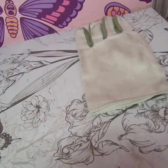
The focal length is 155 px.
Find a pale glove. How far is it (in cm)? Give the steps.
Position in the image: (120, 69)
Endpoints: (81, 73), (152, 50)
Apparent size = √((152 − 81)² + (73 − 50)²) = 75 px
Real size ≈ 13.1 cm
Depth = focal length × real size ÷ apparent size = 155 × 13.1 ÷ 75 = 27.1 cm
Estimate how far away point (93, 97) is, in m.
0.244
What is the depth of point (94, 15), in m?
0.439
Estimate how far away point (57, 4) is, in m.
0.414
